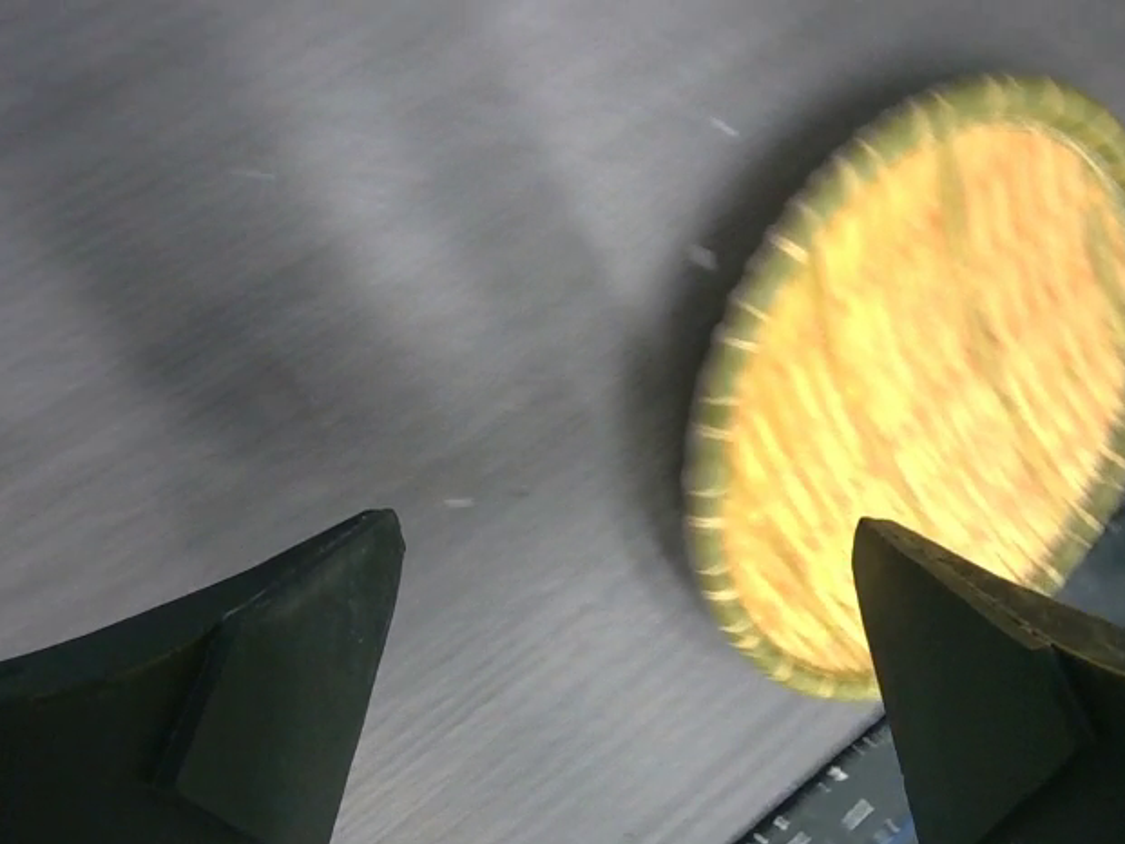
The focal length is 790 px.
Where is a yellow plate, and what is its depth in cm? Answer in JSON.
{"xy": [928, 390], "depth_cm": 22.4}
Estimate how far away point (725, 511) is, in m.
0.191
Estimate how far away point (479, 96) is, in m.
0.149
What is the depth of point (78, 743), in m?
0.063
